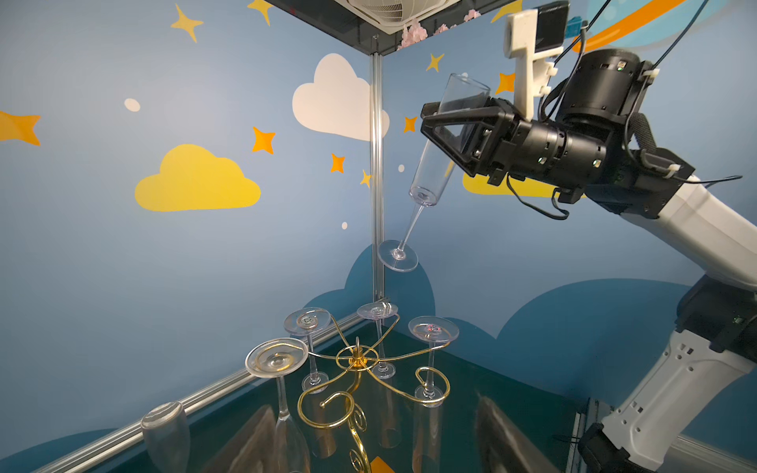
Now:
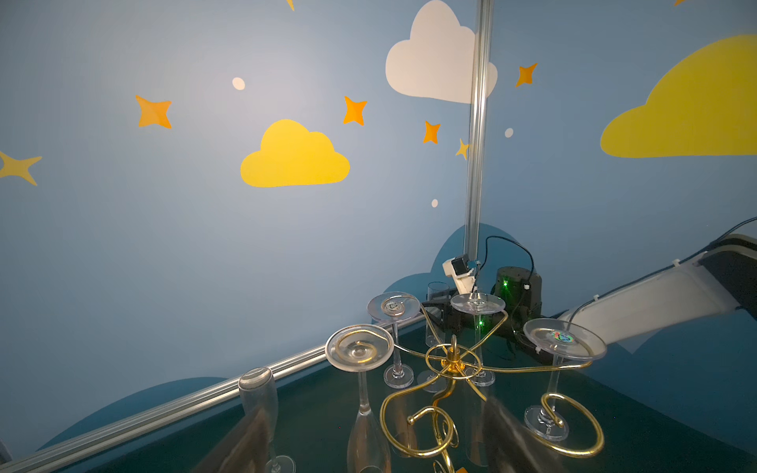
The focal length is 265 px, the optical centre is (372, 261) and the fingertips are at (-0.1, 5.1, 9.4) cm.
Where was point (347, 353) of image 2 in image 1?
[266, 364]
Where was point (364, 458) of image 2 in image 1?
[285, 464]
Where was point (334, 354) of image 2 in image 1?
[254, 367]
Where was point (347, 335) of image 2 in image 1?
[266, 349]
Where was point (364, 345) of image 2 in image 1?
[281, 356]
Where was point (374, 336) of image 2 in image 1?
[290, 347]
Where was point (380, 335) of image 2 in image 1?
[296, 345]
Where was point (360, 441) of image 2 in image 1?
[281, 447]
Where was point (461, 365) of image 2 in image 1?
[364, 360]
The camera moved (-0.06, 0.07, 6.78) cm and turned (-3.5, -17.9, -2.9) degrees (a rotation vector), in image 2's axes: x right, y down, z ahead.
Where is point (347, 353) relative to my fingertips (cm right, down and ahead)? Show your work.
In image 1: (266, 364)
Lens distortion: small, but non-square pixels can throw off triangulation
Depth ≈ 26.2 cm
Right of the camera ≈ -2.5 cm
Down from the camera ≈ 8.4 cm
From the fingertips = (right, down, depth) − fingertips = (-2.5, 8.4, 26.2) − (-0.1, 5.1, 9.4) = (-2.4, 3.3, 16.8) cm
Between the fingers? no
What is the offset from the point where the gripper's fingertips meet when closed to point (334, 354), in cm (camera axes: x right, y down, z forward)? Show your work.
In image 1: (254, 367)
Lens distortion: small, but non-square pixels can throw off triangulation
Depth ≈ 26.3 cm
Right of the camera ≈ -3.8 cm
Down from the camera ≈ 8.5 cm
From the fingertips = (right, down, depth) − fingertips = (-3.8, 8.5, 26.3) − (-0.1, 5.1, 9.4) = (-3.7, 3.4, 16.9) cm
Between the fingers? no
